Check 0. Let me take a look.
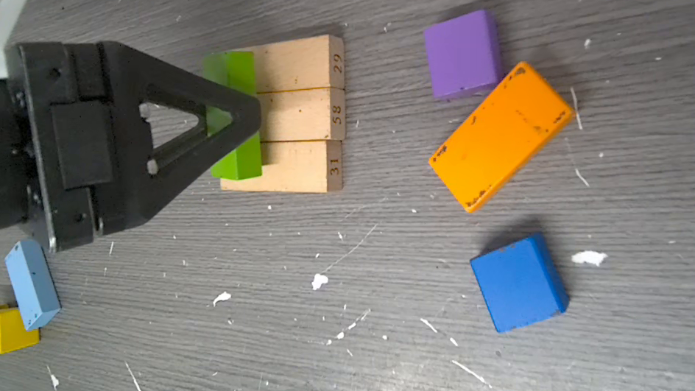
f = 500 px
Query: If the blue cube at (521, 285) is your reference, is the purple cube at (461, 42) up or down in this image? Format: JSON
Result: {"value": "up"}
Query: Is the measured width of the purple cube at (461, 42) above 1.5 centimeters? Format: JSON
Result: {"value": true}
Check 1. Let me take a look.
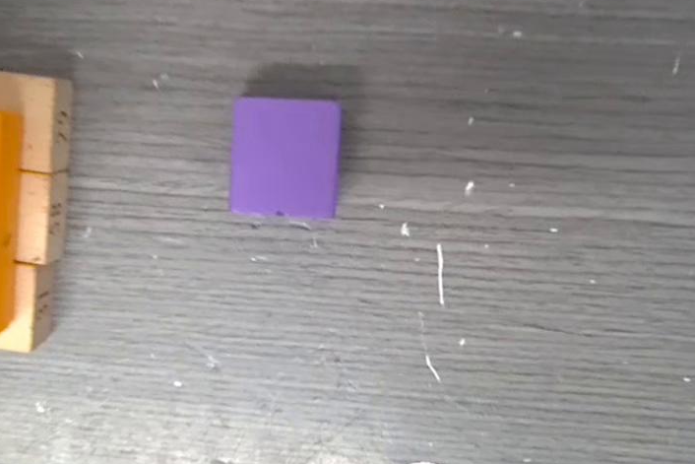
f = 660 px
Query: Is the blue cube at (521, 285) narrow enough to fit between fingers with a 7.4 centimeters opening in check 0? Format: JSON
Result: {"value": true}
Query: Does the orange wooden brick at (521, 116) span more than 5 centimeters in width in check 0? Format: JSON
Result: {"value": false}
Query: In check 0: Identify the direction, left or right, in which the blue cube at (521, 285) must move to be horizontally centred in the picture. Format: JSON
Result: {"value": "left"}
